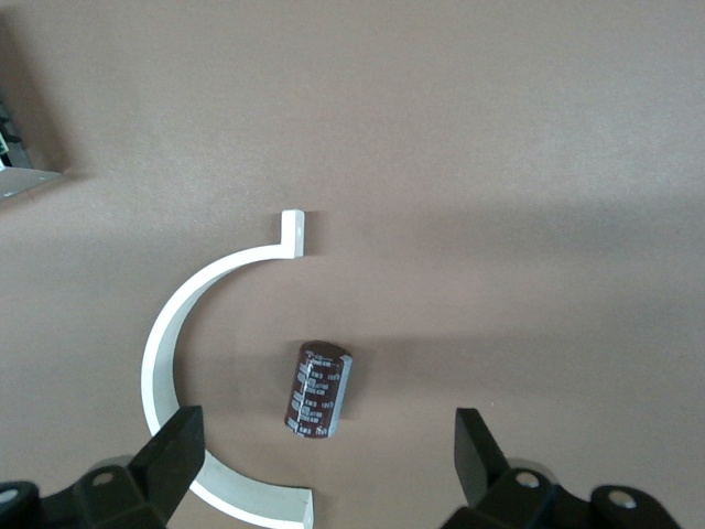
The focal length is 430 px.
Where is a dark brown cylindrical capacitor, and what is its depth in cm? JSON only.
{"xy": [320, 385], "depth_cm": 22.7}
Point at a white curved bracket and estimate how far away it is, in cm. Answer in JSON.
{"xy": [256, 501], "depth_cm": 25.3}
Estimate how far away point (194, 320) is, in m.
0.254
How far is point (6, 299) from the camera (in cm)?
25.7
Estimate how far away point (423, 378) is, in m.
0.254
